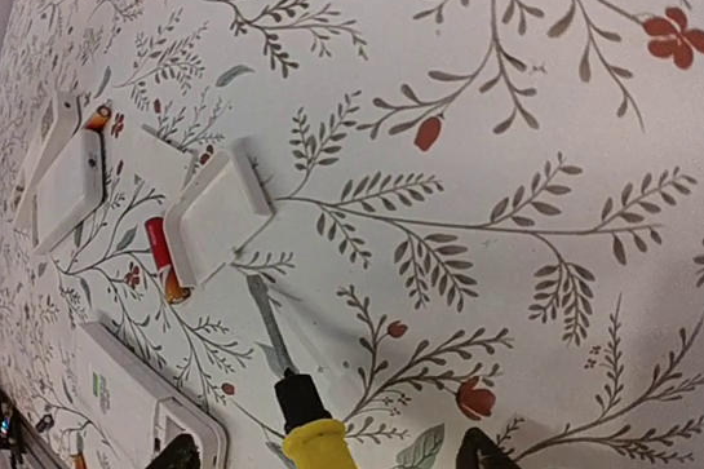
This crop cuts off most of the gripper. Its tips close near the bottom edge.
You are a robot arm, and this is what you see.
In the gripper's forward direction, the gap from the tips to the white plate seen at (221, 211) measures 10.4 cm.
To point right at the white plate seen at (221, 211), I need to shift 4.3 cm to the left and 1.7 cm up.
